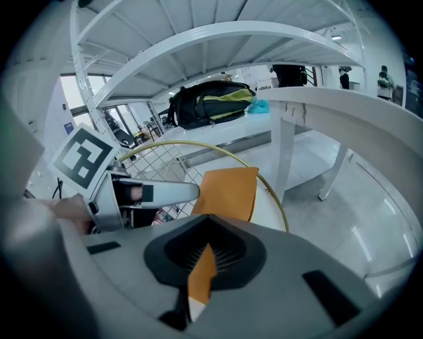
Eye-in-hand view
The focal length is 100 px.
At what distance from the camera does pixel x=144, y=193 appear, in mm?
roughly 100 mm
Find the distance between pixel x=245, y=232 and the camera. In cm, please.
roughly 6.7 cm
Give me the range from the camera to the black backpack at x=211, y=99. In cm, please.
roughly 39.6 cm
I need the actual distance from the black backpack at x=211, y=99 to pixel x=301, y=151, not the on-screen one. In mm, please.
roughly 938 mm
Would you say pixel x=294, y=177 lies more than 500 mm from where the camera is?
yes
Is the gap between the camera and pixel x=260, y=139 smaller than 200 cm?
yes
